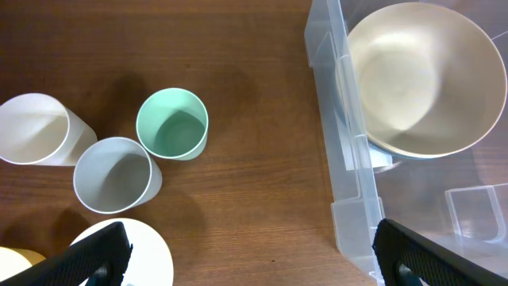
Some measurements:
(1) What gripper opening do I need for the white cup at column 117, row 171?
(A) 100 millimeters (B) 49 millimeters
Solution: A
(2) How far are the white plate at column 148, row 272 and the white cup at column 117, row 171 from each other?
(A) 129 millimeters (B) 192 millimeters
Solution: A
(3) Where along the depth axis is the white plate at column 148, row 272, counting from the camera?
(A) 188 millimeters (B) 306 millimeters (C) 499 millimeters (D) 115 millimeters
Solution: B
